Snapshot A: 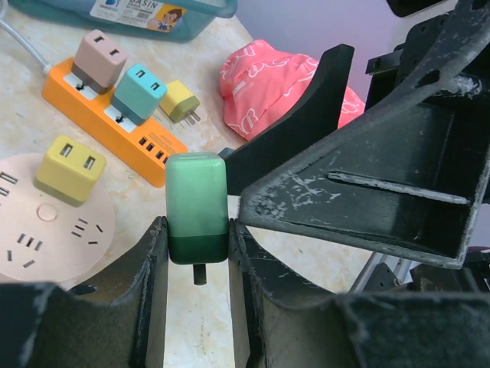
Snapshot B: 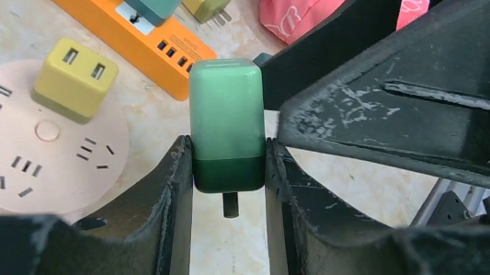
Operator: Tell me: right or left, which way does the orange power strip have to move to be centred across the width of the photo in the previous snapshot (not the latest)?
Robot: right
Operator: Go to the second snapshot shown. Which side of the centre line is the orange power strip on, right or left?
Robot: left
